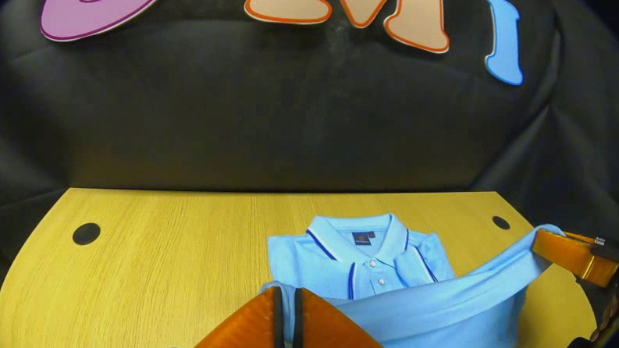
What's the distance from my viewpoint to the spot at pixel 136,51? 0.23 m.
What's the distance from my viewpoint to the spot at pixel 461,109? 0.40 m.
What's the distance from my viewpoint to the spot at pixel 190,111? 0.31 m.
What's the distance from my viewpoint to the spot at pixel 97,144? 0.29 m.
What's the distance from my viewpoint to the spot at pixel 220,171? 0.38 m.
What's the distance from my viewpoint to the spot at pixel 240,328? 0.08 m.
